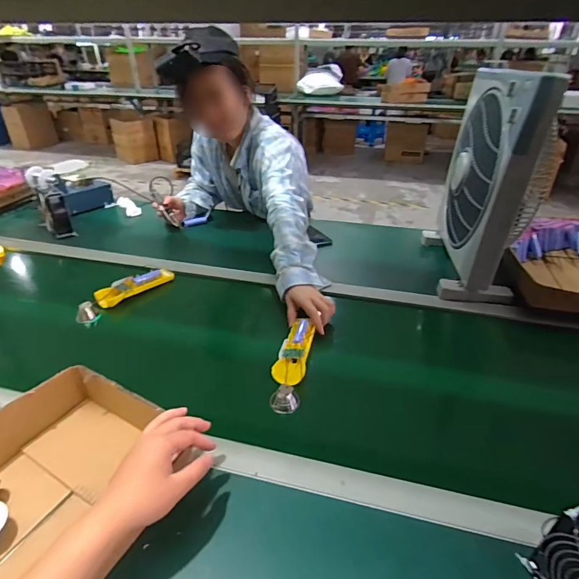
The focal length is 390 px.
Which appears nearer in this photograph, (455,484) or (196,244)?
(455,484)

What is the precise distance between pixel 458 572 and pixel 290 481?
196 millimetres

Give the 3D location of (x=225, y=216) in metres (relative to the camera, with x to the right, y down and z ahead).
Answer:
(-0.194, -0.221, 1.187)

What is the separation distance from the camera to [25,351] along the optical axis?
124.1 centimetres

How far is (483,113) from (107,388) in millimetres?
823

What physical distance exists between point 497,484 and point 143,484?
71.0 centimetres

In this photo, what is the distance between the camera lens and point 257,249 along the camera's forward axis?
1181 mm

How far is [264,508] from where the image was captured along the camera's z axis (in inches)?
17.65

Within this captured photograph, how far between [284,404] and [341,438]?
0.57 meters

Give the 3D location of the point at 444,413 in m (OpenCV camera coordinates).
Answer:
(0.326, 0.260, 0.813)

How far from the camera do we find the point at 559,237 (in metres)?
1.01

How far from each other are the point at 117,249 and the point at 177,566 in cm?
103.4

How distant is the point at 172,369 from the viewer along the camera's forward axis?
50.76 inches

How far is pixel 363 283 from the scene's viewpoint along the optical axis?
1.30 meters

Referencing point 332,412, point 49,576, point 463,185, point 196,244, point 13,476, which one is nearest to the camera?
point 49,576

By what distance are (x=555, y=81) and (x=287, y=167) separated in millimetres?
588

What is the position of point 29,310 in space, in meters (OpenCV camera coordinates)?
(-0.799, 0.064, 1.209)

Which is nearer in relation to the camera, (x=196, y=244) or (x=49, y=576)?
(x=49, y=576)

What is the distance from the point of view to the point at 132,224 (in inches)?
48.53

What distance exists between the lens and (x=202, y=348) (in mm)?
1286

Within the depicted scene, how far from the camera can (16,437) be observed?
0.49m

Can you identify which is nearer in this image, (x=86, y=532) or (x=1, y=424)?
(x=86, y=532)

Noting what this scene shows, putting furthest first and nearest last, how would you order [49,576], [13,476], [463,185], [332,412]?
1. [332,412]
2. [463,185]
3. [13,476]
4. [49,576]
